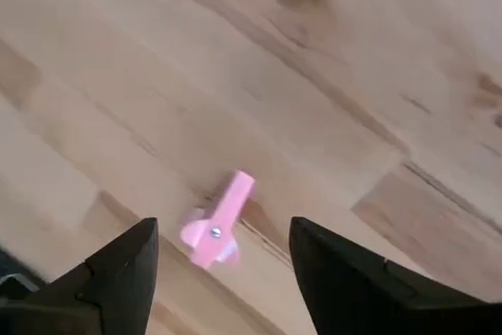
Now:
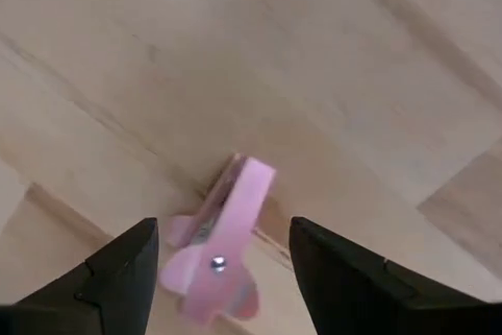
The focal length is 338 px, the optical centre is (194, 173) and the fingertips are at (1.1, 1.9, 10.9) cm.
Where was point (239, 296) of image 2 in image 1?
[227, 252]
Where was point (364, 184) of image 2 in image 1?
[313, 191]
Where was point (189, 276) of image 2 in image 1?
[197, 237]
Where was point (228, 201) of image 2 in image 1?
[223, 196]
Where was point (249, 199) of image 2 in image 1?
[237, 195]
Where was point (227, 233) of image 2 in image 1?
[222, 215]
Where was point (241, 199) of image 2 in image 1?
[231, 195]
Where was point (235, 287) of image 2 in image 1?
[225, 246]
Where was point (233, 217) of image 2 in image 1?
[227, 206]
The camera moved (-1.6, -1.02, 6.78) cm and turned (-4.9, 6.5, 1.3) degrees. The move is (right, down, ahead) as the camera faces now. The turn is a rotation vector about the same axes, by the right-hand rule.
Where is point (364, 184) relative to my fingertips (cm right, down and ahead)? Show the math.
Match in image 1: (313, 191)
Lens distortion: small
With the camera's turn undone = (313, 191) rotated by (4.9, -6.5, -1.3) degrees = (271, 160)
Parallax in x = 271 - 364 = -93 px
Pixels from centre = 271 - 194 = 77 px
Depth = (focal length · move right - pixels from centre · move ahead) / parallax = (338 · (-1.6) - 77 · 6.78) / (-93) = (-540.8 - 522.06) / (-93) = -1062.86 / (-93) = 11.4 cm
Right of the camera = (x - centre x) · depth / focal length = (364 - 194) · 11.4 / 338 = 5.7 cm
Down from the camera = (y - centre y) · depth / focal length = (184 - 173) · 11.4 / 338 = 0.4 cm
From the fingertips = (right, down, depth) - fingertips = (5.7, 0.4, 11.4) - (1.1, 1.9, 10.9) = (4.6, -1.5, 0.5) cm
If I closed now, would that point be between the fingertips? maybe
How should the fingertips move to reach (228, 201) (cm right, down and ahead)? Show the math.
Match in image 1: (223, 196)
Lens distortion: small
With the camera's turn undone = (223, 196) rotated by (4.9, -6.5, -1.3) degrees = (185, 167)
Parallax in x = 185 - 228 = -43 px
Pixels from centre = 185 - 194 = -9 px
Depth = (focal length · move right - pixels from centre · move ahead) / parallax = (338 · (-1.6) - (-9) · 6.78) / (-43) = (-540.8 - (-61.02)) / (-43) = -479.78 / (-43) = 11.2 cm
Right of the camera = (x - centre x) · depth / focal length = (228 - 194) · 11.2 / 338 = 1.1 cm
Down from the camera = (y - centre y) · depth / focal length = (201 - 173) · 11.2 / 338 = 0.9 cm
From the fingertips = (right, down, depth) - fingertips = (1.1, 0.9, 11.2) - (1.1, 1.9, 10.9) = (0.0, -1.0, 0.3) cm
If I closed now, would that point be between the fingertips? maybe
